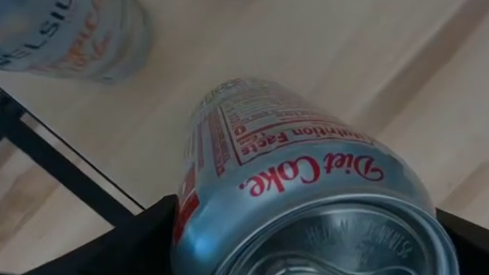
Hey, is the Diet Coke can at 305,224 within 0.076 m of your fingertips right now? yep
